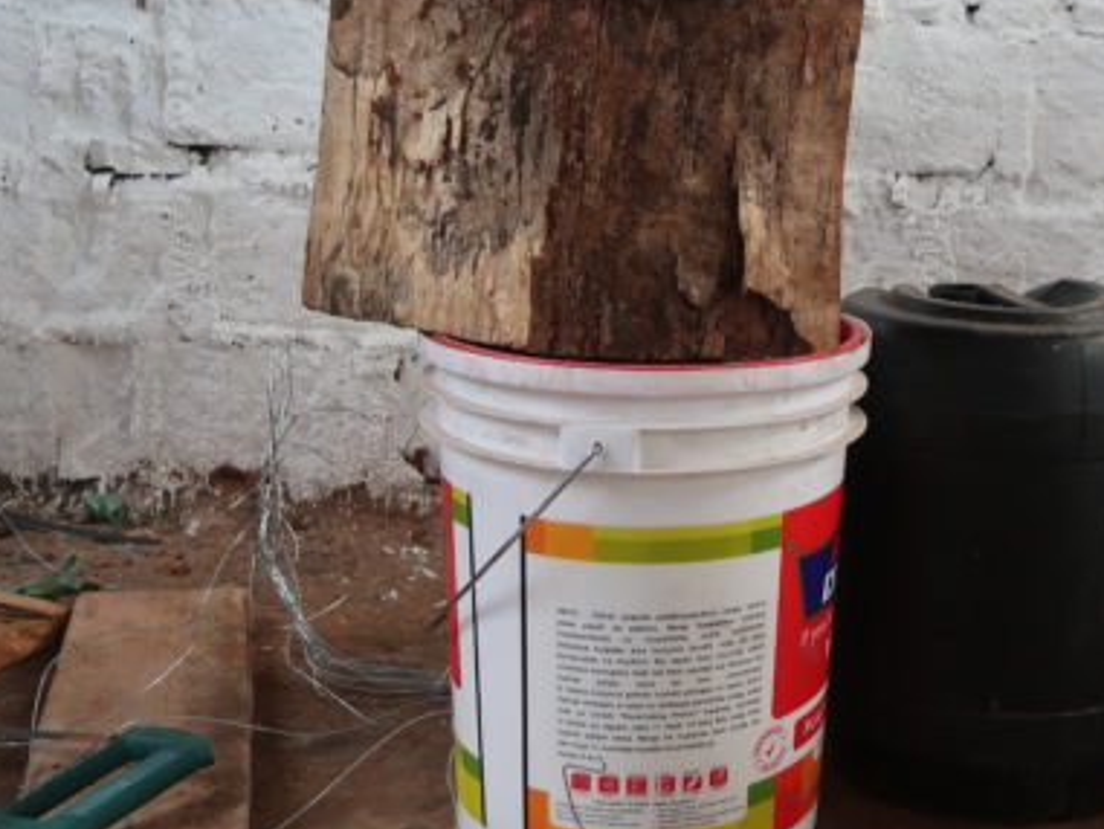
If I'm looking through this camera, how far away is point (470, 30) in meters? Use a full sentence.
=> The z-distance from the camera to point (470, 30) is 1.37 metres.
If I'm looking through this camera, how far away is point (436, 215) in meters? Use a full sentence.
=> The z-distance from the camera to point (436, 215) is 1.38 metres.
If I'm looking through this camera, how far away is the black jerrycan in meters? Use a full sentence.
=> The z-distance from the camera to the black jerrycan is 1.53 metres.
